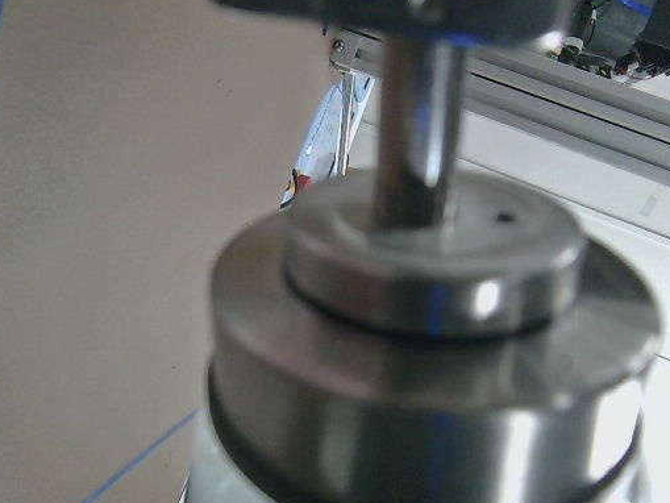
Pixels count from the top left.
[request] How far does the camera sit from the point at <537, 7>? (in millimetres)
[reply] About 182 mm from the camera.
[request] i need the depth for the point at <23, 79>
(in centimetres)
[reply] It's about 23.2 cm away.
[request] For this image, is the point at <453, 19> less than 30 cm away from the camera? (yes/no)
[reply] Yes.
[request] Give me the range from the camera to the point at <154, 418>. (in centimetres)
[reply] Looks like 51.6 cm.
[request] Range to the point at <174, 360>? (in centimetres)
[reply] Roughly 50.4 cm.
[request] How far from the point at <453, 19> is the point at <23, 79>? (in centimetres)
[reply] Around 16.5 cm.
